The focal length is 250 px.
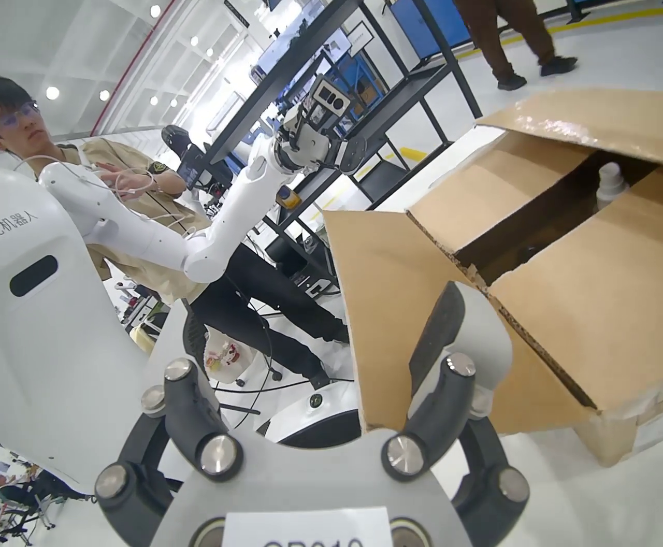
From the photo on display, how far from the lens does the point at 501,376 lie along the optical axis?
7.4 cm

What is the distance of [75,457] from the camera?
0.989 feet

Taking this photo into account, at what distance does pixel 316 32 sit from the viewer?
2.208 ft

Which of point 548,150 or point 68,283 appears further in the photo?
point 68,283

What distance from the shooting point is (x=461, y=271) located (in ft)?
0.742

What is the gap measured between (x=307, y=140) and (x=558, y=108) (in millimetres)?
319

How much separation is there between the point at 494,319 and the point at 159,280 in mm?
905

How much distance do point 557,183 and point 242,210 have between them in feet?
1.719

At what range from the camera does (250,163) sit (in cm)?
51.7

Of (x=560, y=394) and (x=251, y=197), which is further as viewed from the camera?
(x=251, y=197)

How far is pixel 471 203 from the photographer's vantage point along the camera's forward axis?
0.270 m

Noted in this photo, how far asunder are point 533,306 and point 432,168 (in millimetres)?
632

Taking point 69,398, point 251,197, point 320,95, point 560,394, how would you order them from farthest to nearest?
point 251,197 → point 320,95 → point 69,398 → point 560,394

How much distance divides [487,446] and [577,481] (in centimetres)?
25.5

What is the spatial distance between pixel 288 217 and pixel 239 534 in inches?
33.01

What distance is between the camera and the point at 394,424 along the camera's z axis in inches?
4.17

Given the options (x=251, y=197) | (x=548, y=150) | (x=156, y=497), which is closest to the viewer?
(x=156, y=497)

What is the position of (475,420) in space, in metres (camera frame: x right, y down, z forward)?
(0.046, 0.045, 0.075)

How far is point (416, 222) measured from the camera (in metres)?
0.317

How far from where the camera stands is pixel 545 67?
1.532m

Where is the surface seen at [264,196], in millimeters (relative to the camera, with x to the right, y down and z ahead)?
(-135, -164, 544)

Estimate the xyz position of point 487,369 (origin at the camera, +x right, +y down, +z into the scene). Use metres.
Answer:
(0.048, 0.029, 0.074)
